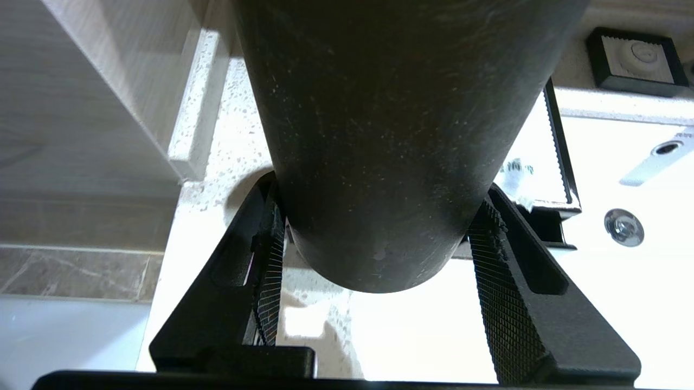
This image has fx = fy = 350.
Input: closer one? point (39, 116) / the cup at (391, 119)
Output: Should be the cup at (391, 119).
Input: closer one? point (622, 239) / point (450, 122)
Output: Should be point (450, 122).
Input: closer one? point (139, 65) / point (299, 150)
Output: Should be point (299, 150).
